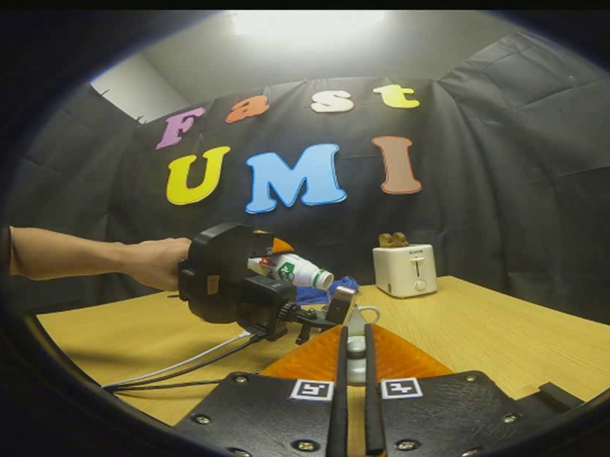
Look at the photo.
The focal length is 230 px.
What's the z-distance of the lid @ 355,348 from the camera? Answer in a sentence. It's 10.5 cm away.
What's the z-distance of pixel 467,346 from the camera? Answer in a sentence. It's 18.8 cm away.
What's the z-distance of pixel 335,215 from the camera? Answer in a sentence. It's 74.4 cm away.
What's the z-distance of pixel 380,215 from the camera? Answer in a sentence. It's 72.2 cm away.
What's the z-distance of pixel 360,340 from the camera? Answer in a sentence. It's 11.2 cm away.
